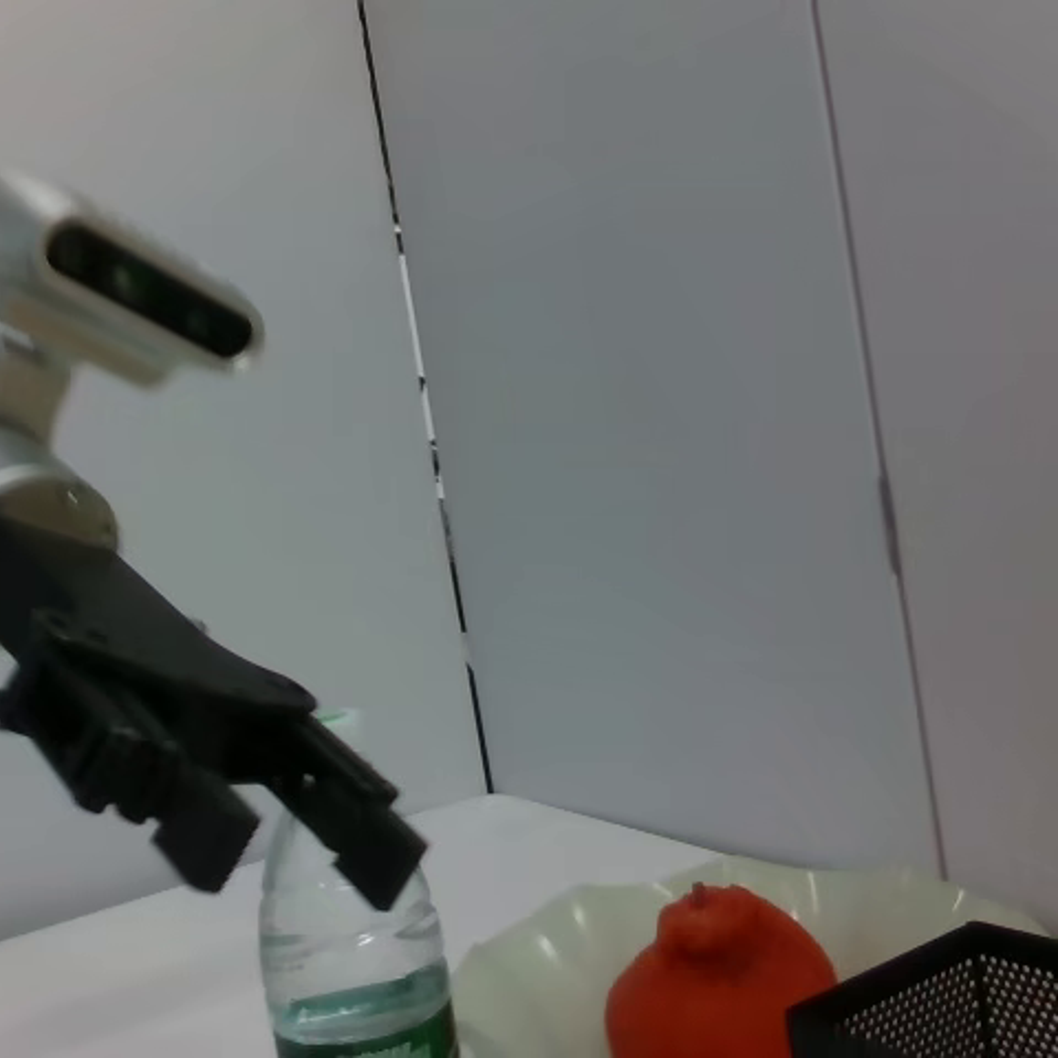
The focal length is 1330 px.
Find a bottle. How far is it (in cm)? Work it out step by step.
Position in the image: (355, 970)
Edges: (261, 935), (441, 935)
Size in the image = 441 − 261 = 180 px
Physical size ≈ 5.8 cm
Depth = focal length × physical size / size in the image = 1330 × 5.8 / 180 = 42.9 cm
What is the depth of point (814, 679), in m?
0.709
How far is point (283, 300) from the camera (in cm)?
96.3
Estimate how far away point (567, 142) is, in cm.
81.1
